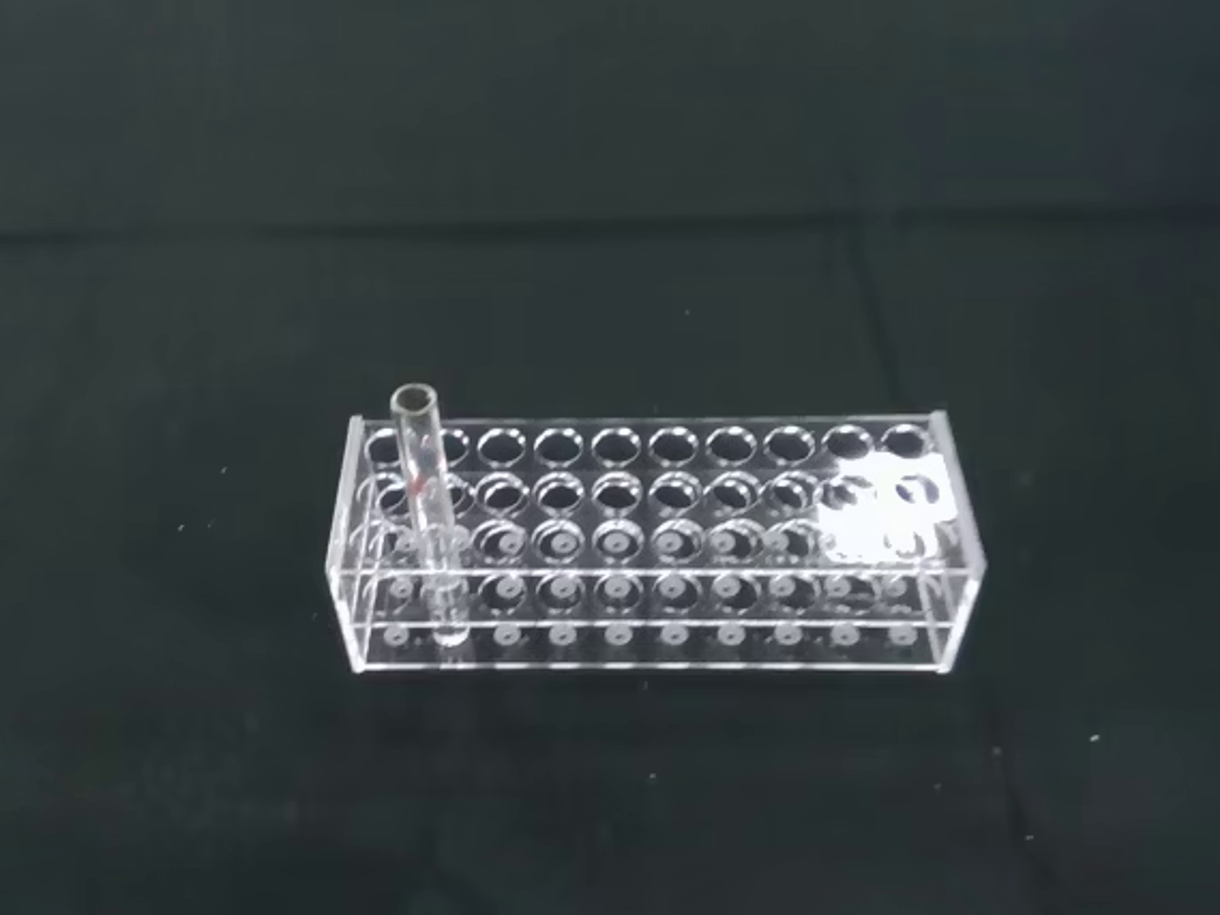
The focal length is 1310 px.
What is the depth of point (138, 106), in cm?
85.5
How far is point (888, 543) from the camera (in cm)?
53.0
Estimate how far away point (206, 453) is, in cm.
64.2
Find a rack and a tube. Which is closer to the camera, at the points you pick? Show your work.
Rack: pixel (708, 628), depth ≈ 55.7 cm
Tube: pixel (423, 517), depth ≈ 49.2 cm
Comparison: 49.2 < 55.7
Closer to the camera: tube
